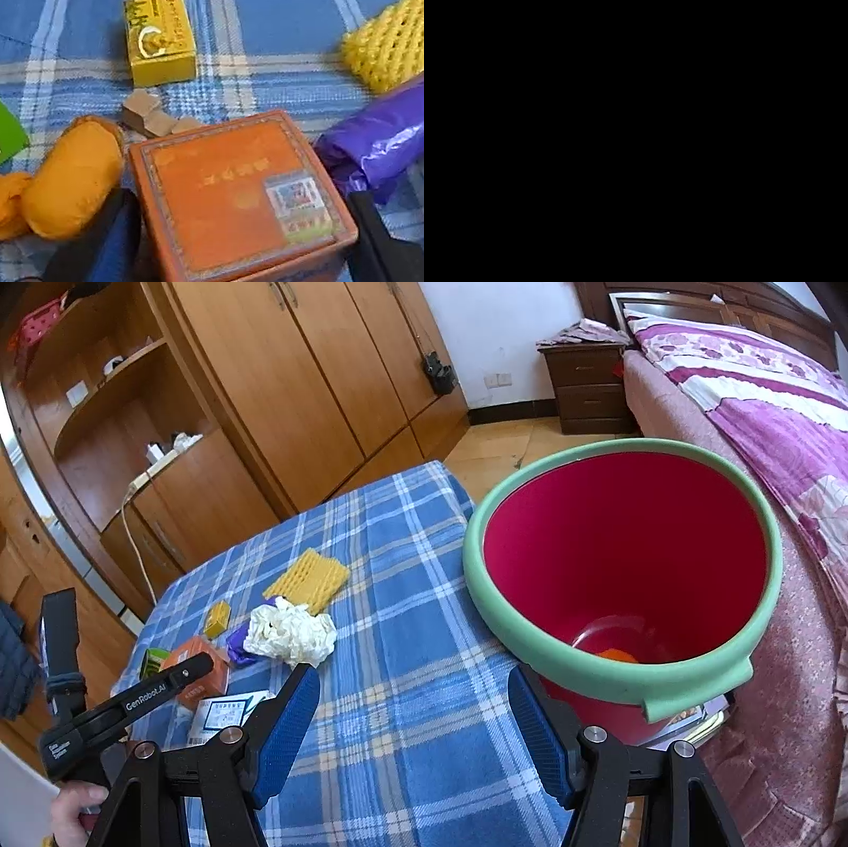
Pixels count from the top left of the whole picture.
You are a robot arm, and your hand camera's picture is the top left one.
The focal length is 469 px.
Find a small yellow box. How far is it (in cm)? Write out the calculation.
Position in the image: (160, 41)
Endpoints: (125, 44), (193, 34)
Span in the image = sqrt((193 - 125)^2 + (44 - 34)^2) = 69 px
True span ≈ 2.8 cm
Depth = focal length * true span / span in the image = 469 * 2.8 / 69 = 19.0 cm
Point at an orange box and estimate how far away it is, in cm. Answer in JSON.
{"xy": [244, 211], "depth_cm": 10.3}
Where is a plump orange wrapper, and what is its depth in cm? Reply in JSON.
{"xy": [73, 183], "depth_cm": 11.3}
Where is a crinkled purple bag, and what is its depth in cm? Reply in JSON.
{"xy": [395, 128], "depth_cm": 15.6}
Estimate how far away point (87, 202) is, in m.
0.112
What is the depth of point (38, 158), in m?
0.160
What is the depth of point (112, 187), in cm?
11.9
